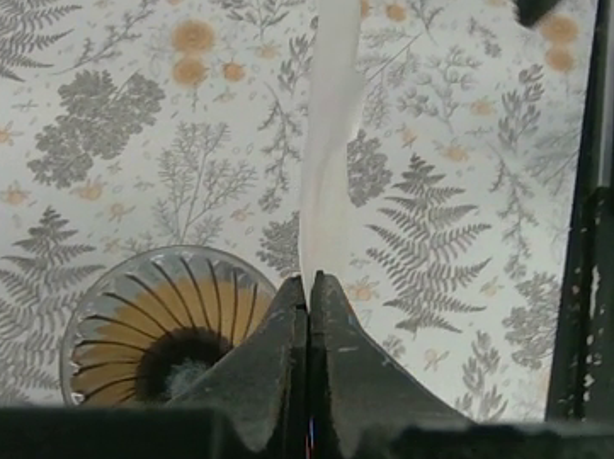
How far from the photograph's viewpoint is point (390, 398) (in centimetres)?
8.2

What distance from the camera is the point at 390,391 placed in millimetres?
84

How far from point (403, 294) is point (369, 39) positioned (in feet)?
0.839

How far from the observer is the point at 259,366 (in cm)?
9.3

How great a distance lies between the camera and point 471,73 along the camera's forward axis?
0.614m

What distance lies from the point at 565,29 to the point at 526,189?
0.653 ft

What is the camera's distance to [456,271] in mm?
523

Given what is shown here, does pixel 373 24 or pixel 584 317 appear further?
pixel 373 24

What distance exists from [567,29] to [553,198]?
7.88 inches

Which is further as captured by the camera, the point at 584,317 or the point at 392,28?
the point at 392,28

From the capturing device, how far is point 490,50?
0.629m

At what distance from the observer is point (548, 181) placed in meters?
0.567

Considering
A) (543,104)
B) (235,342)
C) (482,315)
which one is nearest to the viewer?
(235,342)

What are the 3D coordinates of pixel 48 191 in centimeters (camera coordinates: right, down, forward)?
(-20.5, -3.1, 53.0)

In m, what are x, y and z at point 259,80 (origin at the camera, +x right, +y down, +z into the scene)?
(-0.042, -0.133, 0.593)

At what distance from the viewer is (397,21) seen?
63.7 centimetres

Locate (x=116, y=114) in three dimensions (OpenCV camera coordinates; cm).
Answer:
(-16.2, -9.8, 56.6)

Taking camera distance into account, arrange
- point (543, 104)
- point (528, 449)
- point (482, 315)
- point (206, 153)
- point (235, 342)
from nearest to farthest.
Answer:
point (528, 449), point (235, 342), point (482, 315), point (206, 153), point (543, 104)

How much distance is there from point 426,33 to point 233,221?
0.891 ft

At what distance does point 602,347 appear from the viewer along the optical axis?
49.9 centimetres

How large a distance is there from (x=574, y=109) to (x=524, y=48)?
79mm

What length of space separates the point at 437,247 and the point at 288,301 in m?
0.420
